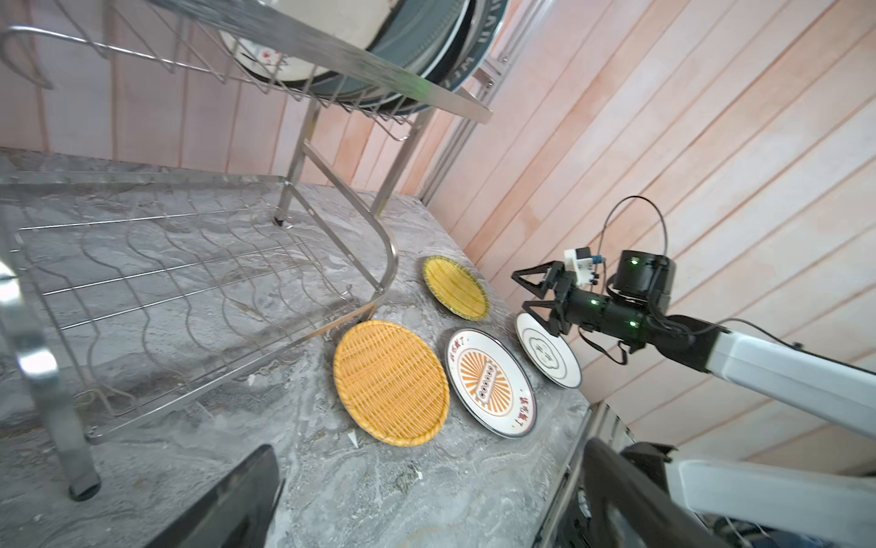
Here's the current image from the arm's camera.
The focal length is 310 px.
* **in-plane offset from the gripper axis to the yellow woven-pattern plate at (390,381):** 2.0 inches to the left, 8.9 inches down
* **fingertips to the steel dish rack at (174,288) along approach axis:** 10.5 inches
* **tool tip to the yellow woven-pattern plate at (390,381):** 14.1 inches
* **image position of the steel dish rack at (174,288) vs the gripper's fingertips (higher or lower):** higher
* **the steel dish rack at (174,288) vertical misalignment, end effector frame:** 3.2 inches down
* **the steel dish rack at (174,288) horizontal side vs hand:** left
